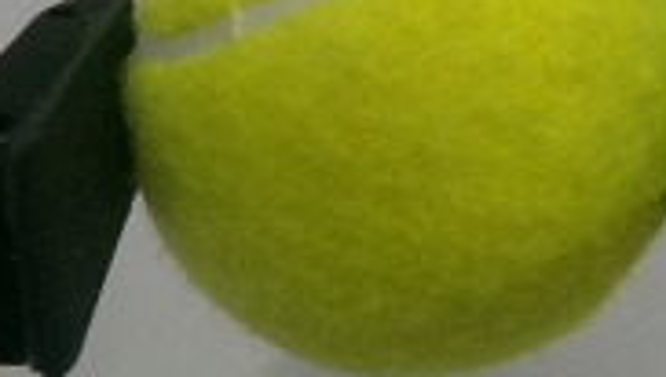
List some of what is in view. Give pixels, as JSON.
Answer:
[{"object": "ball", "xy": [415, 86]}]

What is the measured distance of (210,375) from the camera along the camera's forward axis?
0.193m

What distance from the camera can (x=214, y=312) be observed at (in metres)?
0.199

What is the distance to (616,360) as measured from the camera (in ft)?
0.674

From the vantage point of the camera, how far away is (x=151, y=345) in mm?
195

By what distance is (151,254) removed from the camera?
20.4 centimetres

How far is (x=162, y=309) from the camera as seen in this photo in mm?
198

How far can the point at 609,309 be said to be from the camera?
0.691ft
